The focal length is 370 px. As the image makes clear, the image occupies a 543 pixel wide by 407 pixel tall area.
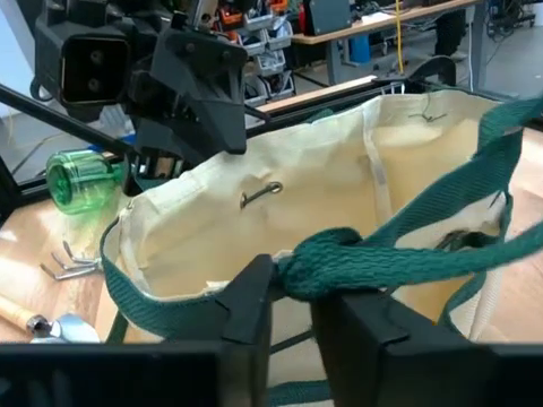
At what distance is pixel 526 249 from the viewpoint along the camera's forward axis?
0.08 m

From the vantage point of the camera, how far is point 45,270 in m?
0.39

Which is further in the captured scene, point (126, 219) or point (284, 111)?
point (284, 111)

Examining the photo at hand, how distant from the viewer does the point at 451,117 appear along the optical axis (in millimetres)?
204

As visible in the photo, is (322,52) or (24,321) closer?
(24,321)

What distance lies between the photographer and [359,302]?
0.243ft

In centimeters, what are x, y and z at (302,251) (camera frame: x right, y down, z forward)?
(0.7, 1.2, 9.1)

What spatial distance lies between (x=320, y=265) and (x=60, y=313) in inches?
13.24

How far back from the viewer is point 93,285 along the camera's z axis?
0.36 metres

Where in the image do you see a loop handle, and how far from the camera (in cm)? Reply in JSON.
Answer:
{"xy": [432, 267], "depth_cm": 7.9}

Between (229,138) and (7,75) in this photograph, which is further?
(7,75)

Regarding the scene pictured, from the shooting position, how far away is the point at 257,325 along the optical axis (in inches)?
2.55

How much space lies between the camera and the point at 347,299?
3.01 inches

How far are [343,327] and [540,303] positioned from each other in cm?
24.9

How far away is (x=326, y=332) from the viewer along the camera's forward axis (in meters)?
0.09

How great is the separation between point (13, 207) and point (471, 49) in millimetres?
3157

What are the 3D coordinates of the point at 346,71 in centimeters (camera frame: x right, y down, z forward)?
(51.3, -90.7, 255.7)

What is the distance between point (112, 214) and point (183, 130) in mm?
309
